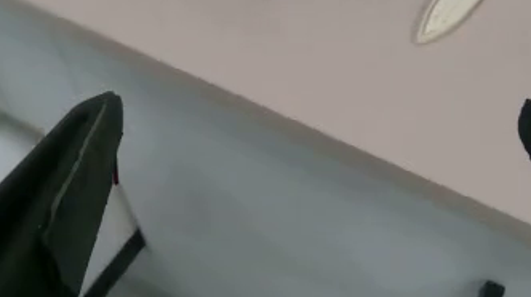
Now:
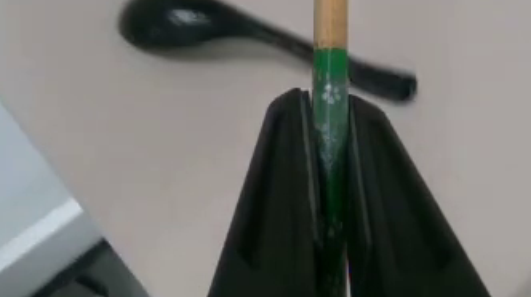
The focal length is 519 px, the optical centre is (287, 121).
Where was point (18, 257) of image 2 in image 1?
hidden
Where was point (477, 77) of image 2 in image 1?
out of view
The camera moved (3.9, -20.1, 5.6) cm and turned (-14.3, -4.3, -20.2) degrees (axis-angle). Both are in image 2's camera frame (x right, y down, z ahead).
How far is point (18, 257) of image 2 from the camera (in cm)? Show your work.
Same point in image 1: hidden, so can't triangulate
Depth ≈ 50.6 cm
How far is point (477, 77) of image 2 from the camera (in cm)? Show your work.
Same point in image 1: out of view, so can't triangulate
Depth ≈ 28.9 cm
